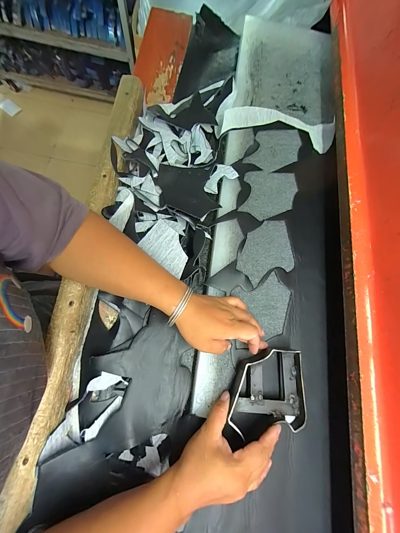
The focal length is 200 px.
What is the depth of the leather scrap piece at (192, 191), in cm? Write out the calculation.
Edges: (166, 204), (219, 205)
Actual size ≈ 10.7 cm
Size in pixels = √((219 - 166)² + (205 - 204)²) = 53 px
Depth = focal length × actual size / size in pixels = 200 × 10.7 / 53 = 40.4 cm
